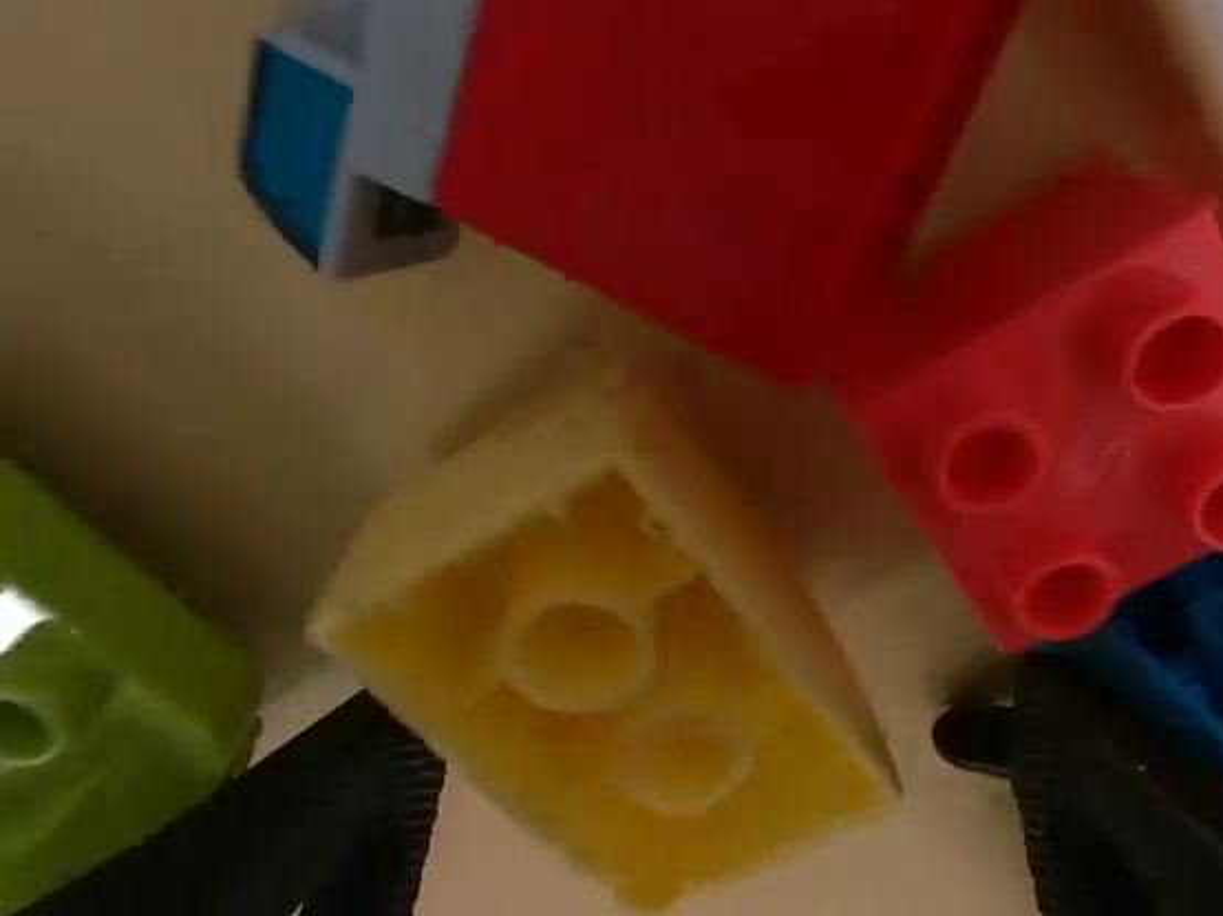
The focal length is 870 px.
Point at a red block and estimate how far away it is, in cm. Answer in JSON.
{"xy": [1082, 409], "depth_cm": 7.2}
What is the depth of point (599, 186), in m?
0.062
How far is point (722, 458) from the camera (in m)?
0.097
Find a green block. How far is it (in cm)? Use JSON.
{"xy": [89, 694], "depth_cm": 8.1}
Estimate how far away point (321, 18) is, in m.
0.068
